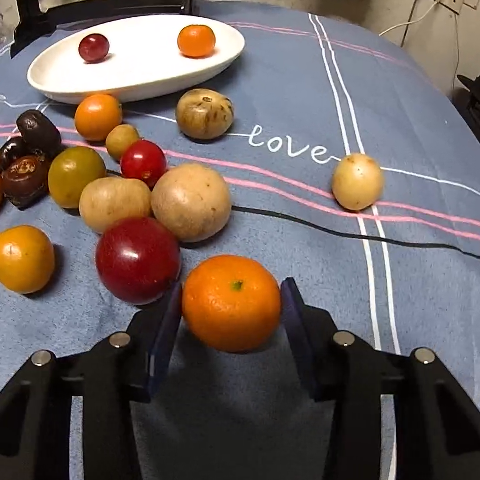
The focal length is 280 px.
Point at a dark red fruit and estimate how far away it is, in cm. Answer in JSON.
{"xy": [94, 48], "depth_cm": 26.1}
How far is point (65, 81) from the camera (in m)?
0.25
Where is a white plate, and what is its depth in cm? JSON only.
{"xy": [144, 64], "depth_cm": 27.6}
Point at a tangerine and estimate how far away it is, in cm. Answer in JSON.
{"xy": [197, 40], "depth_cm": 27.0}
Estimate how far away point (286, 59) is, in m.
0.30
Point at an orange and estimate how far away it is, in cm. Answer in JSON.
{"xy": [230, 299], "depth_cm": 10.5}
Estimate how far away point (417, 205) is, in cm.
18.0
